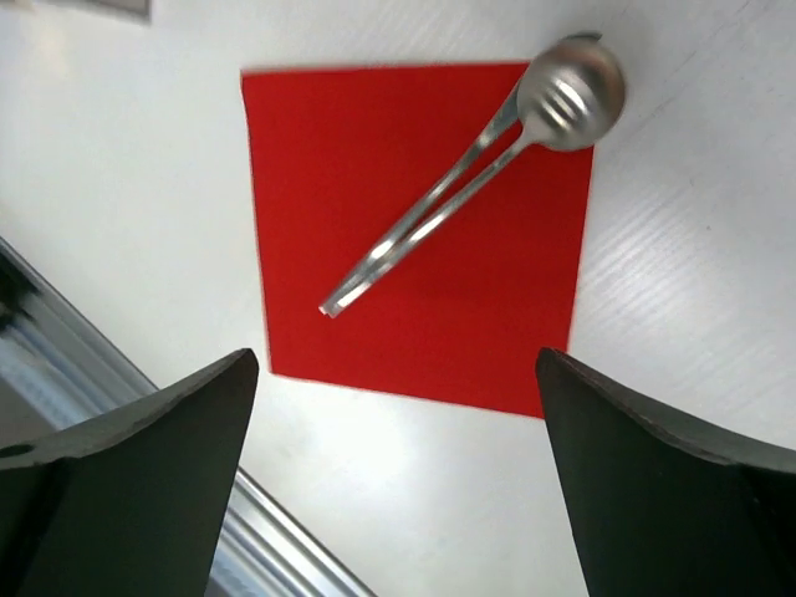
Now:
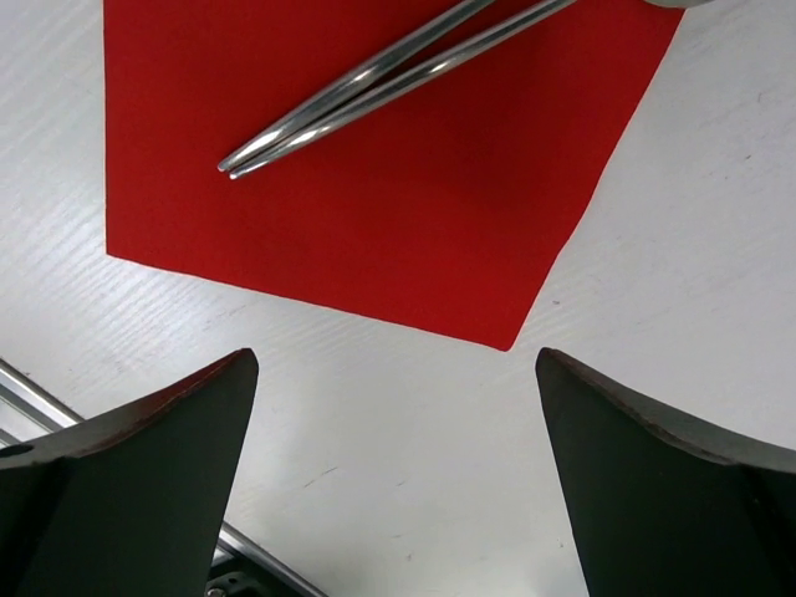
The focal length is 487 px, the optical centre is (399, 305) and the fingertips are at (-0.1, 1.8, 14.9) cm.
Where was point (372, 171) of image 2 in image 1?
[413, 295]
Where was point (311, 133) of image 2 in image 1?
[368, 279]
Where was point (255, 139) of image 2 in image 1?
[336, 289]
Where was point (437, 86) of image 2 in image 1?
[439, 233]
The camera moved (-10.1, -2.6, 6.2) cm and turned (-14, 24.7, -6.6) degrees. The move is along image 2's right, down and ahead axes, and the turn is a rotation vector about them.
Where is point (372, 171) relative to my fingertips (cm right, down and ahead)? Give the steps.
In image 1: (413, 295)
Lens distortion: small
Corrected for the turn = (413, 295) rotated by (14, -24.7, 6.6) degrees = (196, 153)
Parallax in x = 196 − 372 = -176 px
Pixels from centre = 196 − 399 = -203 px
Depth = (focal length × move right − pixels from centre × move ahead) / parallax = (487 × (-10.1) − (-203) × 6.2) / (-176) = (-4918.7 − (-1258.6)) / (-176) = -3660.1 / (-176) = 20.8 cm
Right of the camera = (x − centre x) × depth / focal length = (372 − 399) × 20.8 / 487 = -1.2 cm
Down from the camera = (y − centre y) × depth / focal length = (171 − 305) × 20.8 / 487 = -5.7 cm
From the fingertips = (right, down, depth) − fingertips = (-1.2, -5.7, 20.8) − (-0.1, 1.8, 14.9) = (-1.1, -7.5, 5.9) cm
Between the fingers? no
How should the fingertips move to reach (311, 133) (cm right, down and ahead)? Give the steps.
In image 1: (368, 279)
Lens distortion: small
Corrected for the turn = (368, 279) rotated by (14, -24.7, 6.6) degrees = (140, 124)
Parallax in x = 140 − 311 = -171 px
Pixels from centre = 140 − 399 = -259 px
Depth = (focal length × move right − pixels from centre × move ahead) / parallax = (487 × (-10.1) − (-259) × 6.2) / (-171) = (-4918.7 − (-1605.8)) / (-171) = -3312.9 / (-171) = 19.4 cm
Right of the camera = (x − centre x) × depth / focal length = (311 − 399) × 19.4 / 487 = -3.5 cm
Down from the camera = (y − centre y) × depth / focal length = (133 − 305) × 19.4 / 487 = -6.9 cm
From the fingertips = (right, down, depth) − fingertips = (-3.5, -6.9, 19.4) − (-0.1, 1.8, 14.9) = (-3.4, -8.7, 4.5) cm
Between the fingers? no
